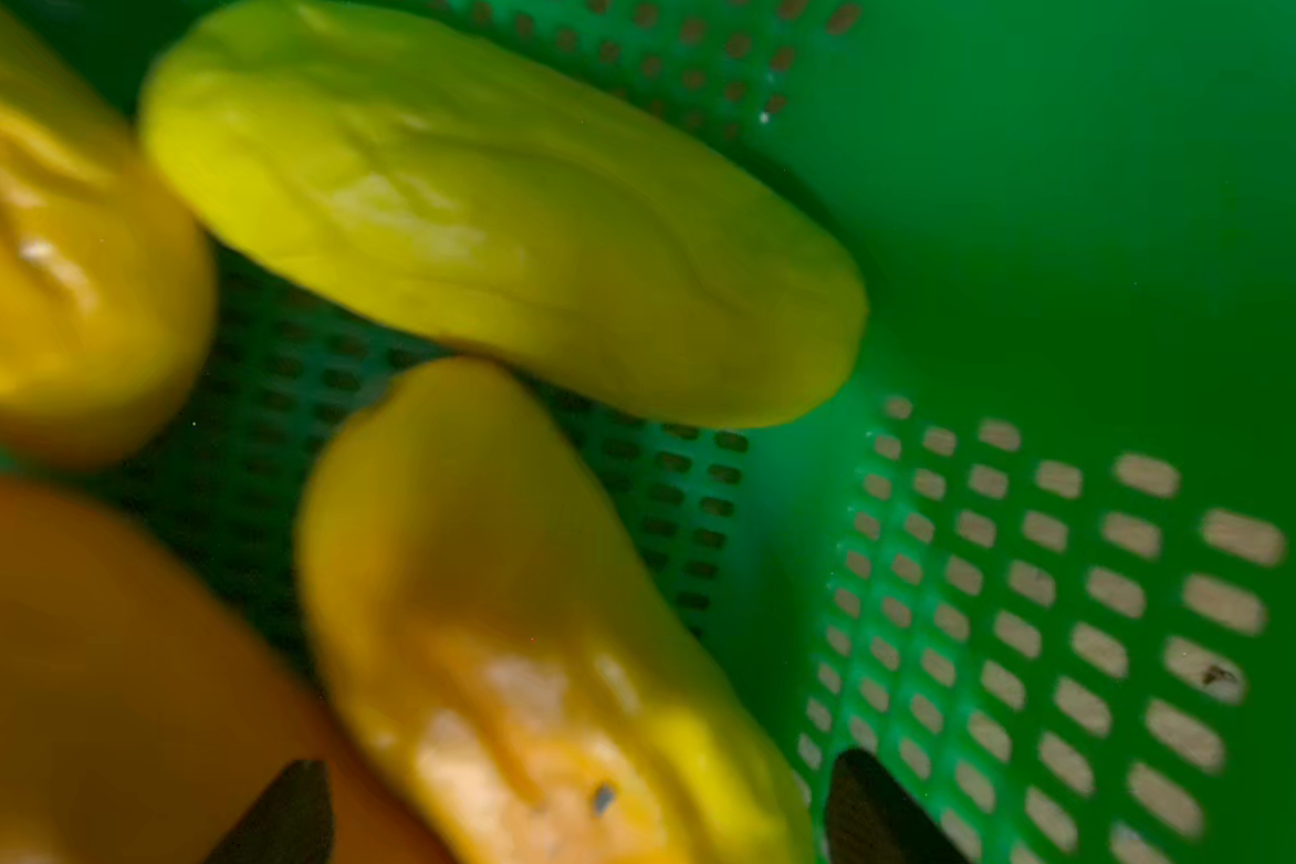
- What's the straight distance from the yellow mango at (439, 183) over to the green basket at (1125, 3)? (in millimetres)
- around 91 mm
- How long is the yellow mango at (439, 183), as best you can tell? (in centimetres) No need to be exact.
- around 13 cm
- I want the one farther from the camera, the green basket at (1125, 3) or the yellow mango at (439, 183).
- the yellow mango
